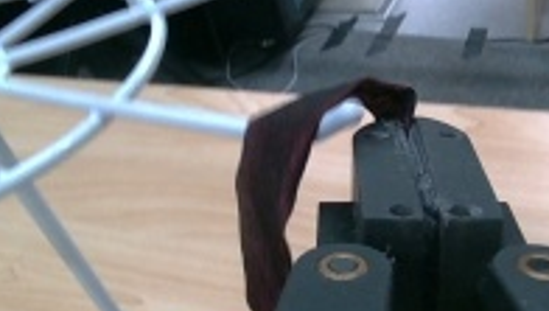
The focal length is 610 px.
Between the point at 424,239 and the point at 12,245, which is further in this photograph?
the point at 12,245

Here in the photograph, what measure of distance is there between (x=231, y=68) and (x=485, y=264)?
5.714 ft

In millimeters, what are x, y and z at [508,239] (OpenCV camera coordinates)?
(32, 12, 81)

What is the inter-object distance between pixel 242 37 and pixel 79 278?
1.631 meters

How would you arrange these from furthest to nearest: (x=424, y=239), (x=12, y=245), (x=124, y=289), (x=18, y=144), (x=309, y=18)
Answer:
1. (x=309, y=18)
2. (x=18, y=144)
3. (x=12, y=245)
4. (x=124, y=289)
5. (x=424, y=239)

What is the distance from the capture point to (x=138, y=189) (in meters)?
0.426

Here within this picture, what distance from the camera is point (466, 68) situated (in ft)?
4.955

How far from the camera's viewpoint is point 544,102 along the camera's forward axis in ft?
4.403

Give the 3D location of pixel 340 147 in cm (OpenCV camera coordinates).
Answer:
(4.5, -0.6, 40.4)

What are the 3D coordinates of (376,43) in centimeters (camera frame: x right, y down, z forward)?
(29.1, -31.7, 168.9)

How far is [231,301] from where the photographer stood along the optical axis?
33.6cm

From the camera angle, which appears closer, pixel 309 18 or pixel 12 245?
pixel 12 245

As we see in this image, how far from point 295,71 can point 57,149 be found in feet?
5.232

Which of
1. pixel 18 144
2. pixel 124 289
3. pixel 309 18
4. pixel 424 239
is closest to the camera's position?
pixel 424 239

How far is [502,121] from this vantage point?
38.2cm

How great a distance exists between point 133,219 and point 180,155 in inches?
2.34

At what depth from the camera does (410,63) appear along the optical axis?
1585mm

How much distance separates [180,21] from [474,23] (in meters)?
0.819

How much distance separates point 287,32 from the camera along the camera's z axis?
1.748m

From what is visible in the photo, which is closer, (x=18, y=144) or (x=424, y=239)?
(x=424, y=239)

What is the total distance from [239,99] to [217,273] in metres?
0.162

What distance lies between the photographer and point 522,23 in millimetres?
1585

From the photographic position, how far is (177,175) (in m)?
0.427
